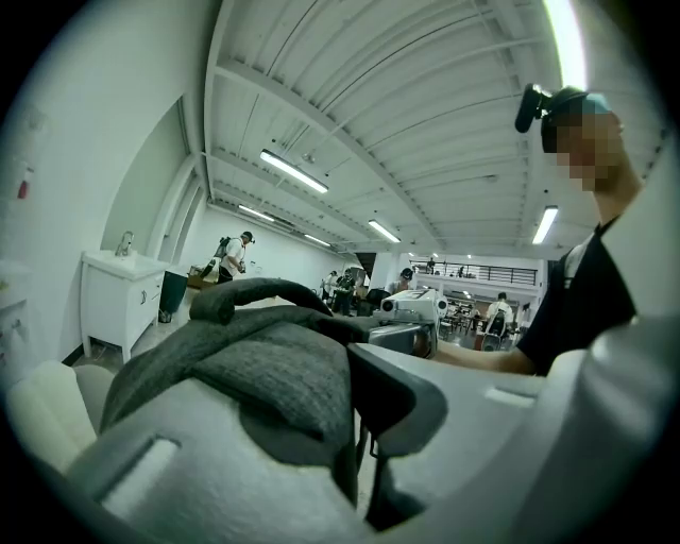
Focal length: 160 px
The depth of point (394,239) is 13 ft.
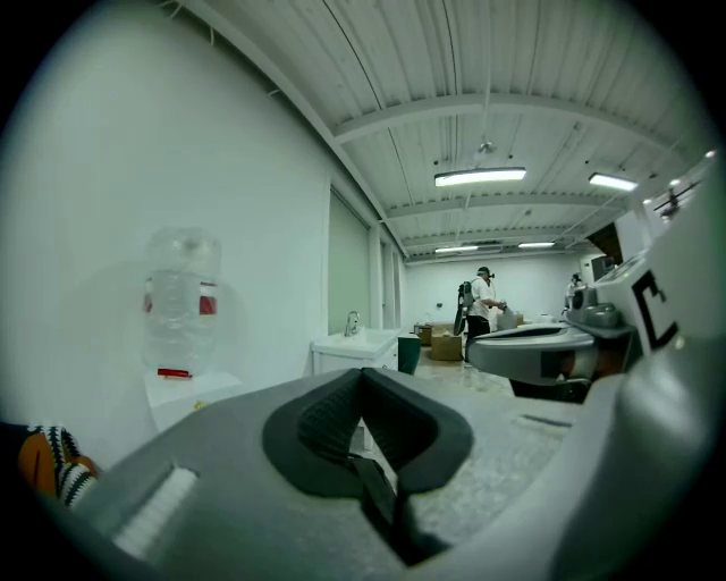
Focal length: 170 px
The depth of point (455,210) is 9 ft.
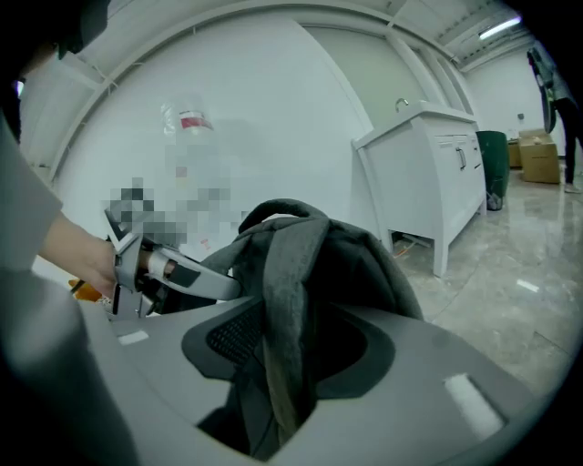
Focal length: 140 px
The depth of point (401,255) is 3 ft.
